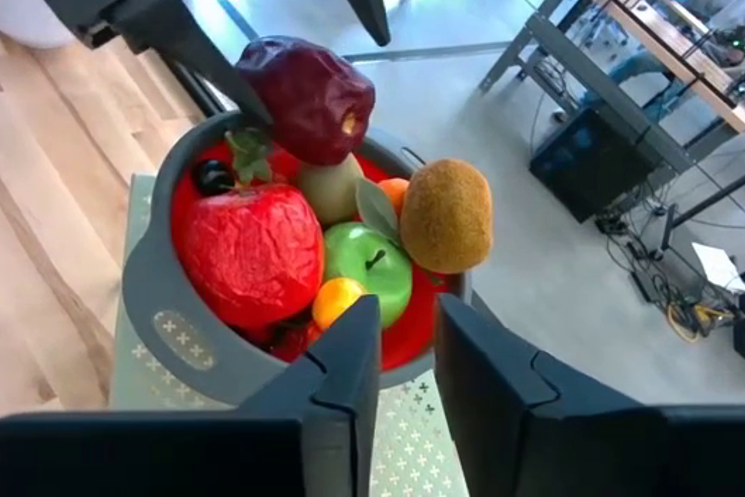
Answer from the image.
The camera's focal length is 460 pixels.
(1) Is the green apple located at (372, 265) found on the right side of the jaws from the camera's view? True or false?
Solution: false
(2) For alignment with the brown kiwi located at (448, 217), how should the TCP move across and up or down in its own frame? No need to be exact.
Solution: 3 centimeters right and 3 centimeters down
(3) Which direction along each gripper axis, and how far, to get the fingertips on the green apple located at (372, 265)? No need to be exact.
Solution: 1 centimeter left, 6 centimeters down and 17 centimeters forward
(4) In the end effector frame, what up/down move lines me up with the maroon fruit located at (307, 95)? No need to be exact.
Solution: 4 centimeters up
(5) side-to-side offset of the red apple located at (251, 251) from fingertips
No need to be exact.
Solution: 7 centimeters left
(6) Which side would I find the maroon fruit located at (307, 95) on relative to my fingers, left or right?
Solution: left
